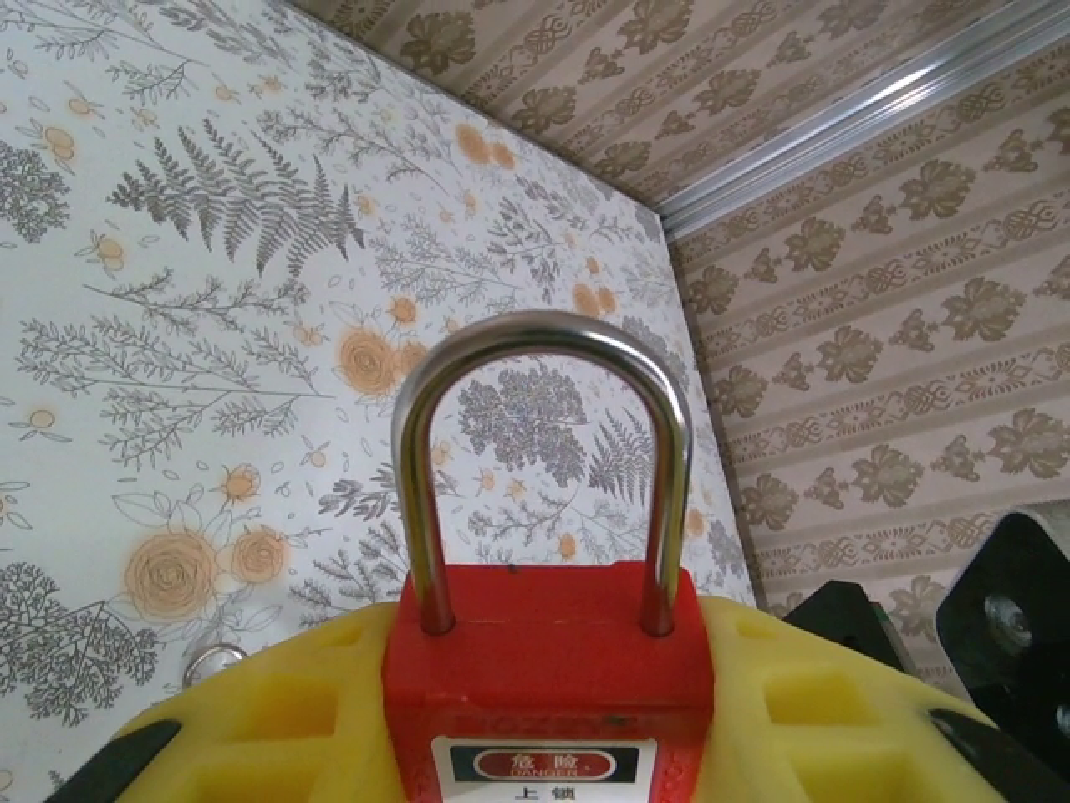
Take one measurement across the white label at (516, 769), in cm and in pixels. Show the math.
Actual size ≈ 2.6 cm
Opposite edges: (437, 769), (652, 769)
Size in pixels = 652 - 437 = 215 px
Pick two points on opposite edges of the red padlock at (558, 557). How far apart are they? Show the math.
Actual size ≈ 3.1 cm
Opposite edges: (410, 557), (679, 557)
Size in pixels = 679 - 410 = 269 px
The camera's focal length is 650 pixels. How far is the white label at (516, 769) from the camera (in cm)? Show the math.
Depth = focal length * actual size / size in pixels = 650 * 2.6 / 215 = 7.9 cm
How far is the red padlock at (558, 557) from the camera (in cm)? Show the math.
Depth = focal length * actual size / size in pixels = 650 * 3.1 / 269 = 7.5 cm
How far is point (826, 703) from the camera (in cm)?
7.1
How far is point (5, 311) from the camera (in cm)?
28.4
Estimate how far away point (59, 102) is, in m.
0.328
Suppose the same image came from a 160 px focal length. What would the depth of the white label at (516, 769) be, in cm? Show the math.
Depth = focal length * actual size / size in pixels = 160 * 2.6 / 215 = 1.9 cm
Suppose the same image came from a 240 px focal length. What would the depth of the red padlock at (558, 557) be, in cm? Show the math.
Depth = focal length * actual size / size in pixels = 240 * 3.1 / 269 = 2.8 cm
